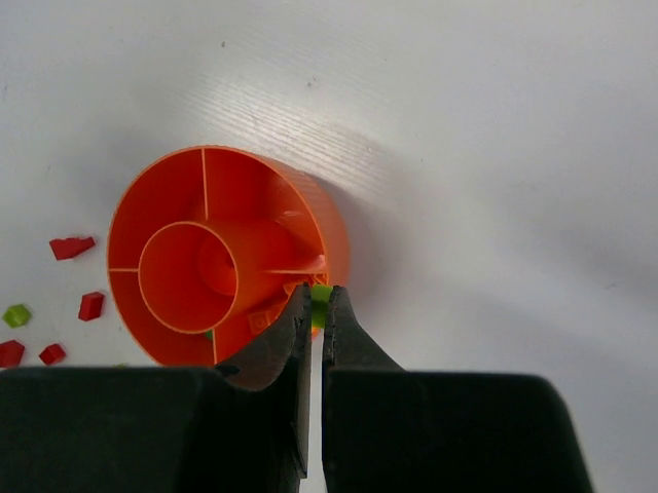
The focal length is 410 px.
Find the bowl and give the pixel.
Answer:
[221,258]

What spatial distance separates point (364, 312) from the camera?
323 millimetres

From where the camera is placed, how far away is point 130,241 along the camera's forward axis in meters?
0.270

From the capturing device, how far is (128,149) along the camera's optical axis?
1.163ft

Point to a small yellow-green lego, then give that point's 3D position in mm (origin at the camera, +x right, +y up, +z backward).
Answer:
[321,306], at (-5, -19, -122)

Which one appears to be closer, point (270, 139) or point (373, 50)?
point (373, 50)

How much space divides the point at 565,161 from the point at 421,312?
0.491 ft

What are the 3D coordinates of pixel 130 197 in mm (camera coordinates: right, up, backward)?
(-131, 30, -255)

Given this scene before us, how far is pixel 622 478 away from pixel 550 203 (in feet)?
0.685

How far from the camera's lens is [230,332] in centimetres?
26.4

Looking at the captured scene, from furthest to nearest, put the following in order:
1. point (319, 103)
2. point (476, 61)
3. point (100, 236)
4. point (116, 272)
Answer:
point (100, 236), point (319, 103), point (476, 61), point (116, 272)

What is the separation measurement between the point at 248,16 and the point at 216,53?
3.9 centimetres

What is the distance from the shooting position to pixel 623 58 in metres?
0.267

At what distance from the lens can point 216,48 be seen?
1.073 feet

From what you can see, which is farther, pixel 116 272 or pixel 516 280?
pixel 516 280

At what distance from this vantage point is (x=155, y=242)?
0.749 feet

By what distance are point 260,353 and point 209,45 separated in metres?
0.319

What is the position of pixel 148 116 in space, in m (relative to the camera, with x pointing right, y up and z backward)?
(-0.163, 0.110, -0.347)

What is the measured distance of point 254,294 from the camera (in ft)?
0.776
